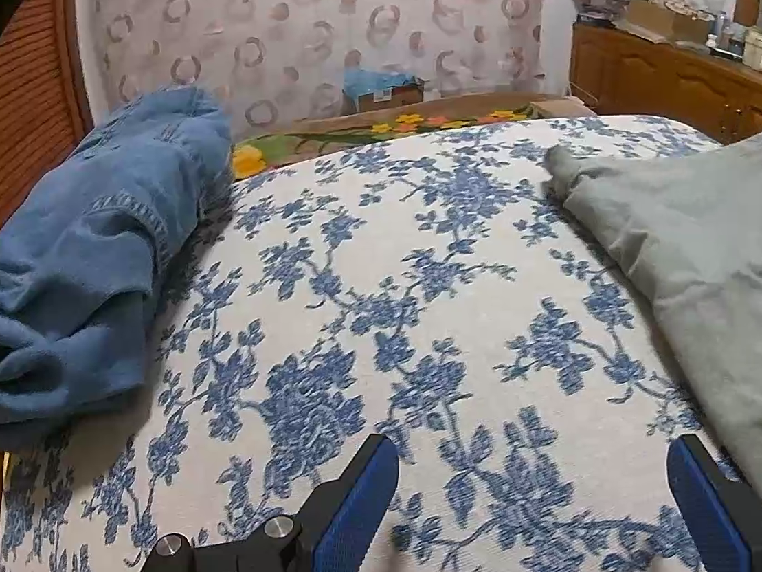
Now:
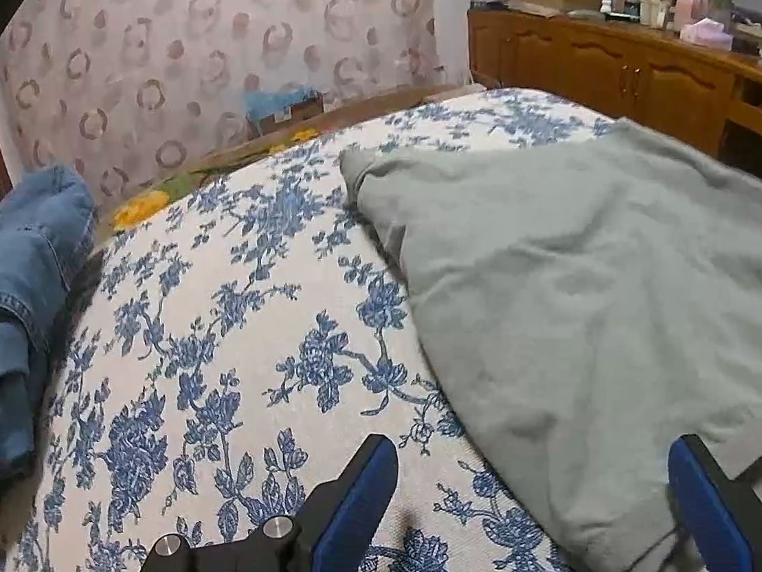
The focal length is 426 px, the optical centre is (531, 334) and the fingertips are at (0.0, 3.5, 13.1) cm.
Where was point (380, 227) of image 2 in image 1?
[605, 229]
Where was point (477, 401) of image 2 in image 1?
[723, 399]
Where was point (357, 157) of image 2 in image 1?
[566, 155]
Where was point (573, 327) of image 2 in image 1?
out of view
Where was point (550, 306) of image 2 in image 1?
out of view
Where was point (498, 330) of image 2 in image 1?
[734, 341]
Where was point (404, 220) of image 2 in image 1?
[641, 228]
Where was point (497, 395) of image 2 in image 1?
[738, 396]
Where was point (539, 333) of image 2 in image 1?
out of view
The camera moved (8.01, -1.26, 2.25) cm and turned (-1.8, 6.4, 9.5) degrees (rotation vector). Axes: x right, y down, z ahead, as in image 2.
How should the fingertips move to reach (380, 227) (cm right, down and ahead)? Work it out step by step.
Same point in image 1: (605, 229)
Lens distortion: too large to triangulate
Depth ≈ 20.8 cm
Right of the camera ≈ -7.9 cm
Down from the camera ≈ -5.6 cm
From the fingertips = (right, down, depth) - fingertips = (-7.9, -5.6, 20.8) - (0.0, 3.5, 13.1) = (-7.9, -9.1, 7.7) cm
Between the fingers? no
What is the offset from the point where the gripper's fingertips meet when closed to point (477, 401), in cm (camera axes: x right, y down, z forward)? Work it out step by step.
Same point in image 1: (723, 399)
Lens distortion: too large to triangulate
Depth ≈ 14.6 cm
Right of the camera = (x - centre x) × depth / focal length = (477 - 531) × 14.6 / 426 = -1.9 cm
Down from the camera = (y - centre y) × depth / focal length = (401 - 334) × 14.6 / 426 = 2.3 cm
From the fingertips = (right, down, depth) - fingertips = (-1.9, 2.3, 14.6) - (0.0, 3.5, 13.1) = (-1.9, -1.2, 1.5) cm
Between the fingers? no
